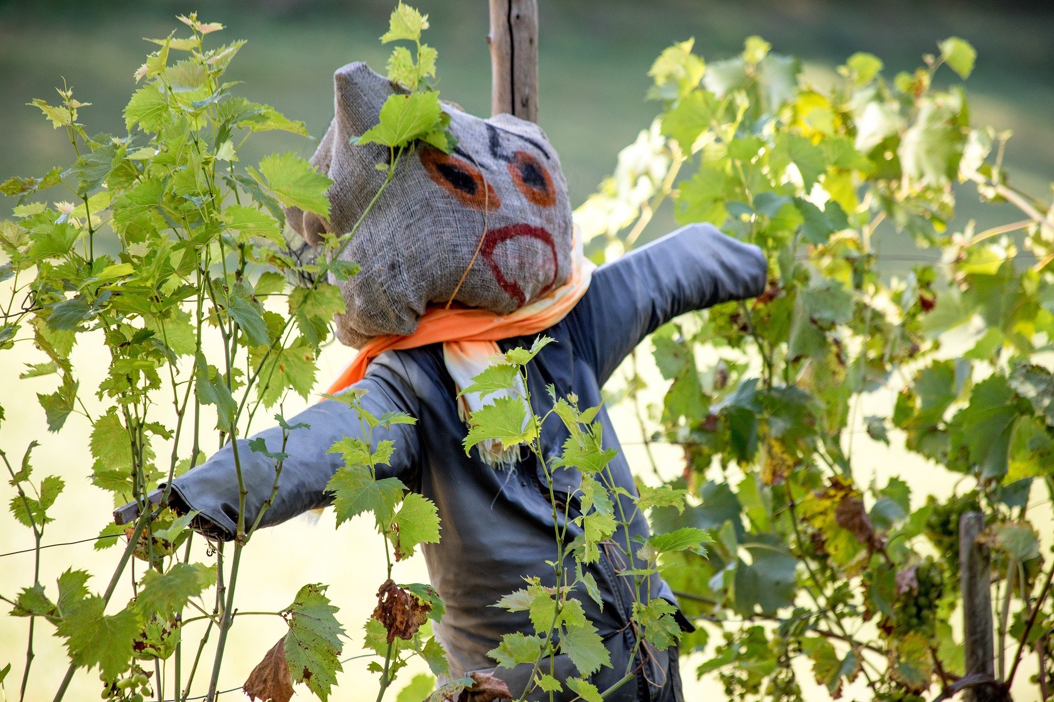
Distance of the orange scarf at [477, 340] from the lens?

2.49 m.

Distance of the gray jacket at [477, 489] from the lens?

2.43 m.

Distance of point [917, 518] from the lens?

3.29 m.

Distance of the jacket sleeve at [298, 460] from the lens?

2.17 m.

Distance of the bunch of grapes at [920, 602] from the lens?

3.09 m.

